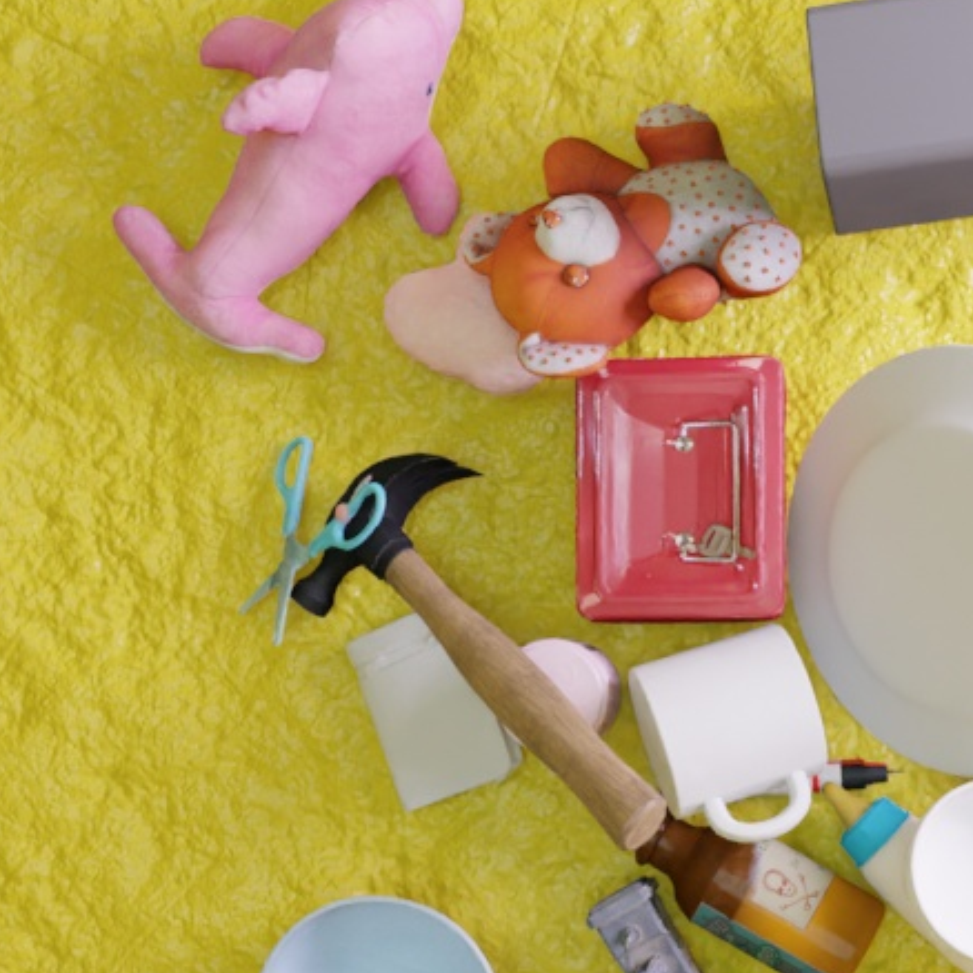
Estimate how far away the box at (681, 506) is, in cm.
119.2
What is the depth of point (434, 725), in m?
1.233
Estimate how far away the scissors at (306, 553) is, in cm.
124.7
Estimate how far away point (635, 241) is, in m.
1.125
